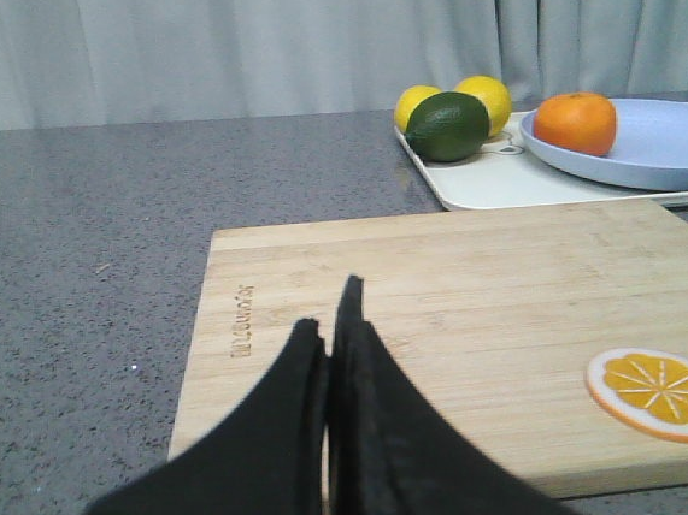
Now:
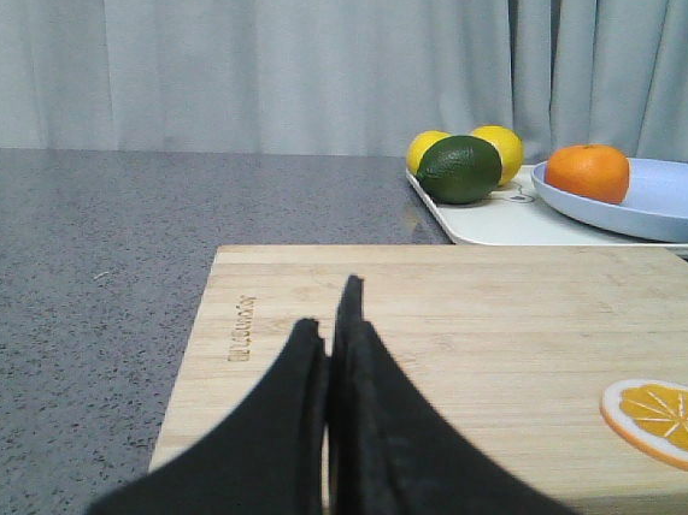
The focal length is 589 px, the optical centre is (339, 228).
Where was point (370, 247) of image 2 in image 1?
[362, 220]
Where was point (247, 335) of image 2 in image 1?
[247, 328]
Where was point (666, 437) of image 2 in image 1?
[647, 408]
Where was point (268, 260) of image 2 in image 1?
[263, 243]
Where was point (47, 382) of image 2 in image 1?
[62, 386]
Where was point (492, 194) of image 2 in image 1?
[482, 147]
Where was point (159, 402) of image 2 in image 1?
[170, 399]
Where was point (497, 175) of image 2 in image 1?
[485, 129]
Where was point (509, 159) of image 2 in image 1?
[496, 111]
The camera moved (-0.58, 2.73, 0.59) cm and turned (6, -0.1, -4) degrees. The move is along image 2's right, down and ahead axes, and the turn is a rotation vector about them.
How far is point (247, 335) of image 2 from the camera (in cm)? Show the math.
Match in image 1: (247, 328)
Lens distortion: small
With the camera's turn undone = (247, 328) rotated by (-6, 0.1, 4) degrees = (237, 386)
Disparity in y = 386 − 335 = 51 px
Pixels from centre = 386 − 228 = 158 px
Depth = (focal length × move down − pixels from centre × move ahead) / disparity = (589 × 2.73 − 158 × 0.59) / 51 = (1607.97 − 93.22) / 51 = 1514.75 / 51 = 29.7 cm
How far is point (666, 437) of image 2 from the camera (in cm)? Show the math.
Match in image 1: (647, 408)
Lens distortion: small
With the camera's turn undone = (647, 408) rotated by (-6, 0.1, 4) degrees = (645, 501)
Disparity in y = 501 − 437 = 64 px
Pixels from centre = 501 − 228 = 273 px
Depth = (focal length × move down − pixels from centre × move ahead) / disparity = (589 × 2.73 − 273 × 0.59) / 64 = (1607.97 − 161.07) / 64 = 1446.9 / 64 = 22.6 cm
